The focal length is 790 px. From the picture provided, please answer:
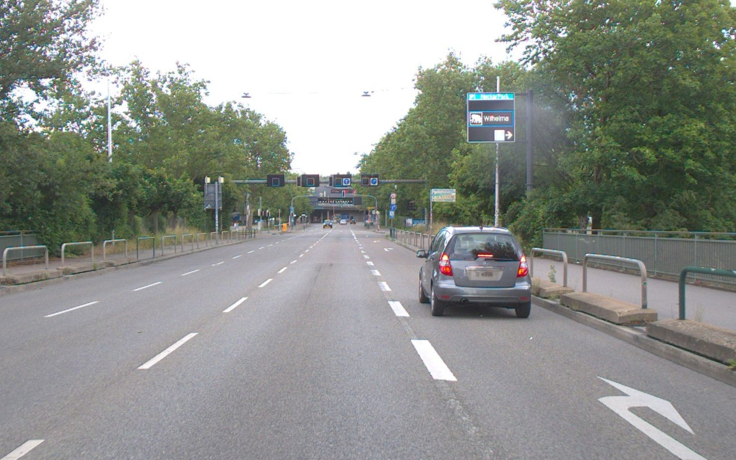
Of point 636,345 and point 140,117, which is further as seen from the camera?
point 140,117

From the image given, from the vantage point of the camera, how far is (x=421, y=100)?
7909 centimetres

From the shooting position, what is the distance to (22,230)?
3186 cm

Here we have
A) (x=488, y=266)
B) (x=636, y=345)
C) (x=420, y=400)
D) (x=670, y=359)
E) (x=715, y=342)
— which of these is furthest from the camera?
(x=488, y=266)

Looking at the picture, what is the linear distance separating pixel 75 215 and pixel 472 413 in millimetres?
33319

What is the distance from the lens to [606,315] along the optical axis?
1288 centimetres

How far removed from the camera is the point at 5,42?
29.2 metres

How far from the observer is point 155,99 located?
71.3 m

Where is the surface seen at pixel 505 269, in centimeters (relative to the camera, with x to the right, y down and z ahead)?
(229, 63, 1335)

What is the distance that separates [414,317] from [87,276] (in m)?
15.1

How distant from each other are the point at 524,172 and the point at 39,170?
25293 mm

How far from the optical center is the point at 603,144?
101 ft

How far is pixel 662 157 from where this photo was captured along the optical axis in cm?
3197

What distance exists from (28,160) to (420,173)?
4924cm

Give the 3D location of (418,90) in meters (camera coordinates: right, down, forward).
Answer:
(5.02, -13.28, 79.34)

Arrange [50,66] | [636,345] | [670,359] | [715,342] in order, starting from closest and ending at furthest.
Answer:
[715,342] < [670,359] < [636,345] < [50,66]

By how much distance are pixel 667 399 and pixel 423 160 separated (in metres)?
67.1

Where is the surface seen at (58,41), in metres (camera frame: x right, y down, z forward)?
(-11.78, -6.83, 29.71)

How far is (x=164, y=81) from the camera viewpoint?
6914cm

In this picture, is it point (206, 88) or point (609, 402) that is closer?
point (609, 402)

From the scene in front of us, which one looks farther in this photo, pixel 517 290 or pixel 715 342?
pixel 517 290

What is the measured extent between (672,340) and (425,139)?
205 ft

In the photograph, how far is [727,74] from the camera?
3244cm
